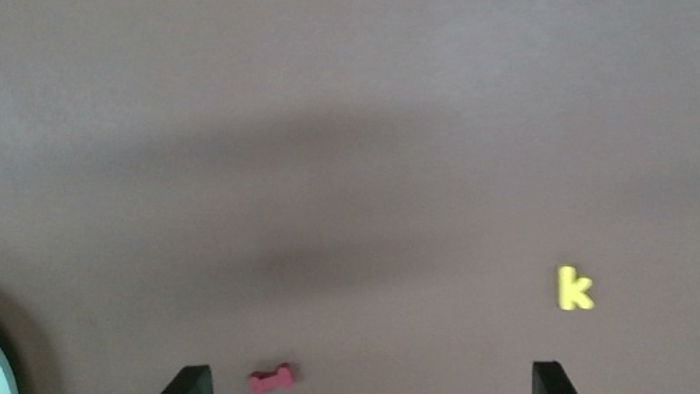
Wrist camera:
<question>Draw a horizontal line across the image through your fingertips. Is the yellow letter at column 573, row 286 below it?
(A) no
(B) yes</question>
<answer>(A) no</answer>
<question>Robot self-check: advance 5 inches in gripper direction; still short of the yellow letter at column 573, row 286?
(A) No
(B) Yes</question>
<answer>(B) Yes</answer>
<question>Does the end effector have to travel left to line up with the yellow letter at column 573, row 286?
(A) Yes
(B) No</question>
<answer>(B) No</answer>
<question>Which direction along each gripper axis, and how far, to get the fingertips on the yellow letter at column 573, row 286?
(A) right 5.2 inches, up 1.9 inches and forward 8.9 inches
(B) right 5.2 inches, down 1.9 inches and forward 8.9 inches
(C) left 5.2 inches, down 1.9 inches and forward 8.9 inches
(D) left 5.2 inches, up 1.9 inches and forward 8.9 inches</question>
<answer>(B) right 5.2 inches, down 1.9 inches and forward 8.9 inches</answer>
